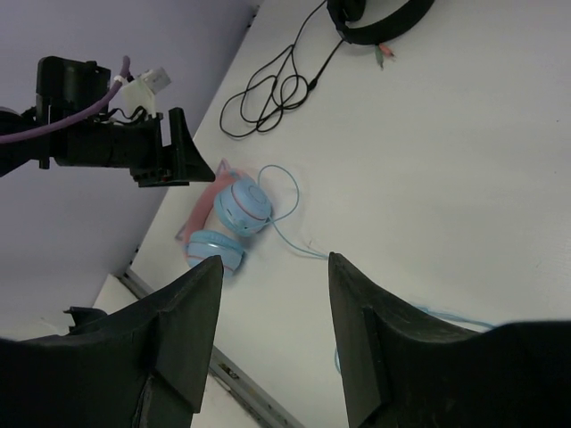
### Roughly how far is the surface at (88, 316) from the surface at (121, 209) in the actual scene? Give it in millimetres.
That's roughly 326 mm.

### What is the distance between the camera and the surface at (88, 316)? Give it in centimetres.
I'd estimate 50.2 cm.

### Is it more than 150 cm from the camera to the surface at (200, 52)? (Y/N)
N.

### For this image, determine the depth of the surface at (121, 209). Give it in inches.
It's about 30.5 in away.

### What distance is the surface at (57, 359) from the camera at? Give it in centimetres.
Approximately 4.5 cm.

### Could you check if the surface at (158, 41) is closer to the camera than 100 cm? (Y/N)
Y.

